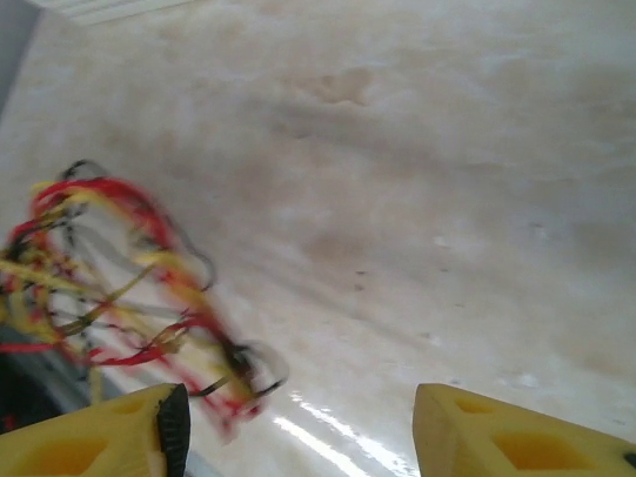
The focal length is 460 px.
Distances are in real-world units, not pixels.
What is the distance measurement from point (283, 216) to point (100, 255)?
206mm

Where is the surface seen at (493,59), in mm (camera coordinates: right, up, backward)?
(101, 103, -268)

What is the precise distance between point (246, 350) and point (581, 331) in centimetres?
19.9

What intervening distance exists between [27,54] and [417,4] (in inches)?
21.47

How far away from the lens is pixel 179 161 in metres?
0.390

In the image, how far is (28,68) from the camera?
0.580 meters

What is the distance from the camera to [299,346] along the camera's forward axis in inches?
11.63

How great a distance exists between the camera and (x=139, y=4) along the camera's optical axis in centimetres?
43.9

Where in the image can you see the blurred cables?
(122, 286)

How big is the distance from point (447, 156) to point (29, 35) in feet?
2.121

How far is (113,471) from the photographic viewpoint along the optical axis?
61 millimetres

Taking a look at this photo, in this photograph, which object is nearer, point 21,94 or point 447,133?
point 447,133

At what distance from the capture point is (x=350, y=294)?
284 mm

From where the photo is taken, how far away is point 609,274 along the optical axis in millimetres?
220

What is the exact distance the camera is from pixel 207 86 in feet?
1.279

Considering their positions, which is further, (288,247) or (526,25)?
(288,247)

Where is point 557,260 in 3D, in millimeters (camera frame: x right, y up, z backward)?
(118, -11, -232)

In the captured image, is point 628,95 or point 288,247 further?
point 288,247
